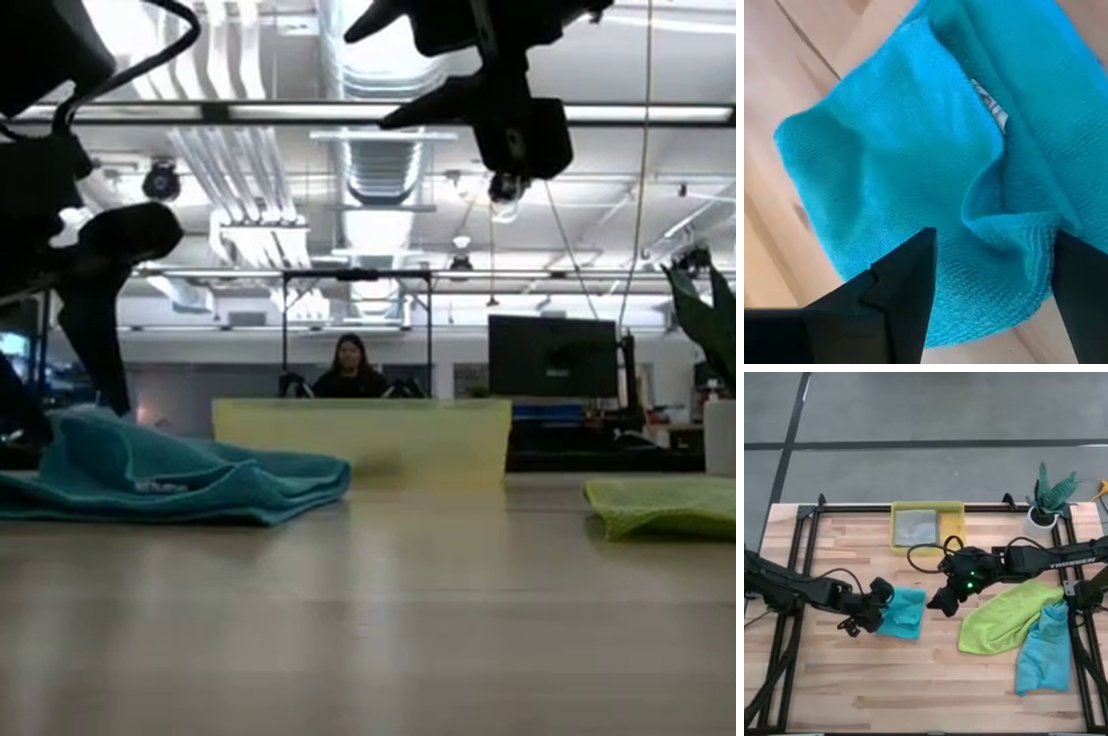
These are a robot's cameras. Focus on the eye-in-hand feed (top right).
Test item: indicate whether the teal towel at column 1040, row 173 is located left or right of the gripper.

Right.

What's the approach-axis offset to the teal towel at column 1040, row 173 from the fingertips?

Approximately 25mm.

